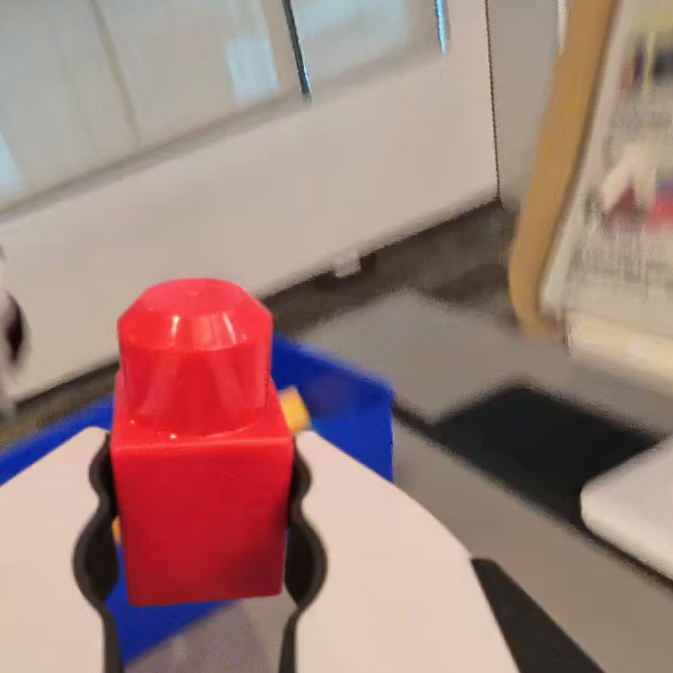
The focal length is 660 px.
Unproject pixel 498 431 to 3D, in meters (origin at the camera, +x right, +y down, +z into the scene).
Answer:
(0.131, 0.087, 0.589)

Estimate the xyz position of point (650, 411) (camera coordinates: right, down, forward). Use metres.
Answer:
(0.239, 0.067, 0.574)

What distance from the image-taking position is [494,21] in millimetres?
3516

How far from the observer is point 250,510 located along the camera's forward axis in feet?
0.37

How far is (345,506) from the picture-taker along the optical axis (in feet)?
0.34

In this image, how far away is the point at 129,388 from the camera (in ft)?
0.37

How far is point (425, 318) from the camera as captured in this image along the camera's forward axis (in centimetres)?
83.0

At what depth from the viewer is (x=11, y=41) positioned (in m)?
2.58

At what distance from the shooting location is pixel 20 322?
0.786ft

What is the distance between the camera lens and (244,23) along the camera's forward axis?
304.3cm

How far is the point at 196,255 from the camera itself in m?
3.05
